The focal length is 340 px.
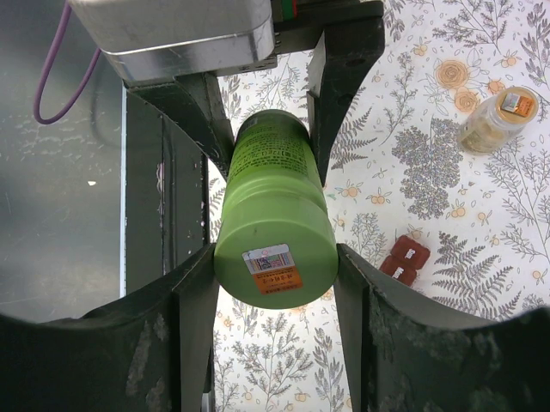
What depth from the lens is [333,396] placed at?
1.352 feet

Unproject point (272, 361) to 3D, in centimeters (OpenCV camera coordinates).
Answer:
(-0.7, 19.5, 43.0)

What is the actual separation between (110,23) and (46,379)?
0.218 ft

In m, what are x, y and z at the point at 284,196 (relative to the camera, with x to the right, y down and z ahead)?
(0.003, -0.005, 0.132)

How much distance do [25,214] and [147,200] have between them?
212mm

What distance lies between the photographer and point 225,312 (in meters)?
0.449

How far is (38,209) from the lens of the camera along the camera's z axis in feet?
1.703

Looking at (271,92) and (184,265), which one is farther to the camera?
(271,92)

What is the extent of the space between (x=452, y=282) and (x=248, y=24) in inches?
16.33

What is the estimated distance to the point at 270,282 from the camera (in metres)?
0.135

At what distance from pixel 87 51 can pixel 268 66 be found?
484 millimetres

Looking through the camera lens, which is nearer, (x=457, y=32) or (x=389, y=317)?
(x=389, y=317)

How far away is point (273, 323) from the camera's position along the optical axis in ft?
1.429

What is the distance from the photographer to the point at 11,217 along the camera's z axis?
52.6 cm

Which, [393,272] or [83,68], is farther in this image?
[83,68]

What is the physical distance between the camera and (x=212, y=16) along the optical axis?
7.1 centimetres

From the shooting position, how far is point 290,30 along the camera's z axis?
12.2 cm

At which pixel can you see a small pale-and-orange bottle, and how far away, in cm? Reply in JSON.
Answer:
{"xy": [498, 119], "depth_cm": 32.9}
